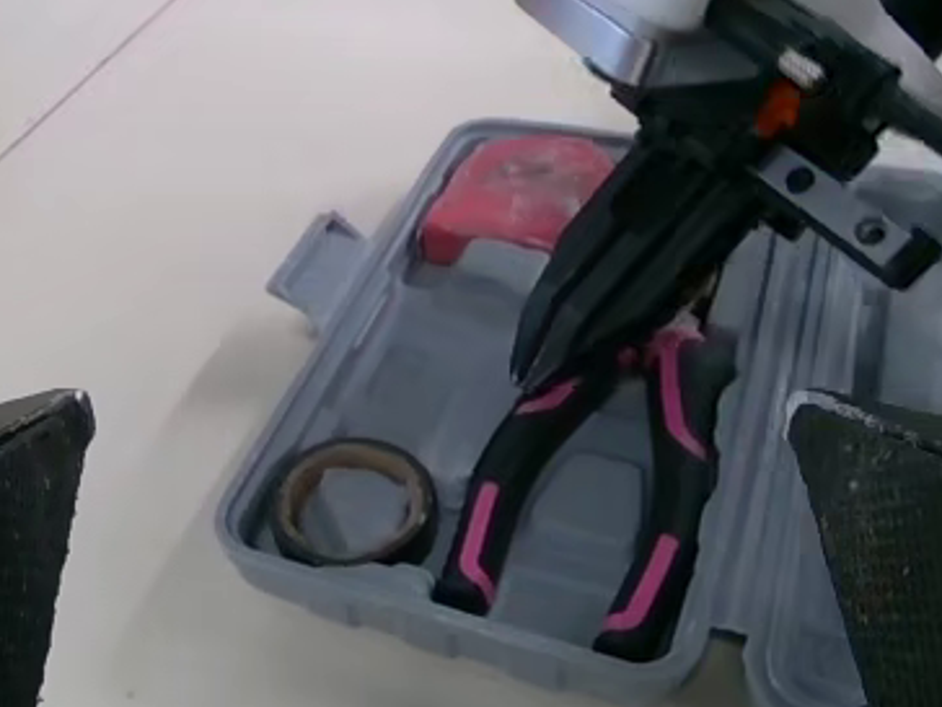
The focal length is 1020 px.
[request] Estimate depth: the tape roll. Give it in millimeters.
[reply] 269 mm
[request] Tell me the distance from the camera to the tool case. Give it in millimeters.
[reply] 297 mm
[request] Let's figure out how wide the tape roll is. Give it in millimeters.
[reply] 42 mm
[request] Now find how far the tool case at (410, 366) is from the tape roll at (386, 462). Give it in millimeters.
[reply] 38 mm
